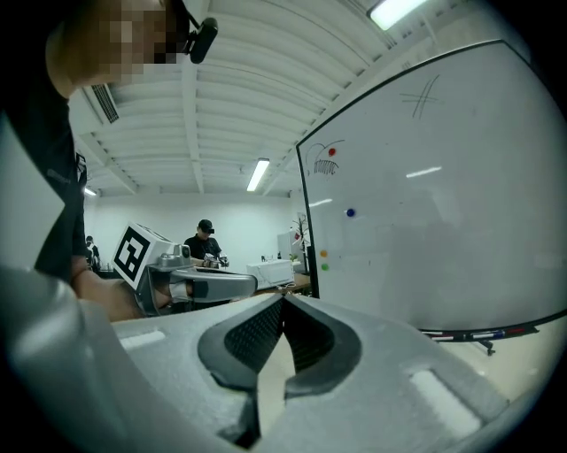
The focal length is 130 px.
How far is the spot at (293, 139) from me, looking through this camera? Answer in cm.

206.5

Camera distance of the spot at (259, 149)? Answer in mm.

2235

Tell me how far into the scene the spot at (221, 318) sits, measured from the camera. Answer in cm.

6.0

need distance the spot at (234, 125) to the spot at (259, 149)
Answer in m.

0.676

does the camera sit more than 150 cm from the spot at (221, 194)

yes

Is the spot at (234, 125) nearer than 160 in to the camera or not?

yes

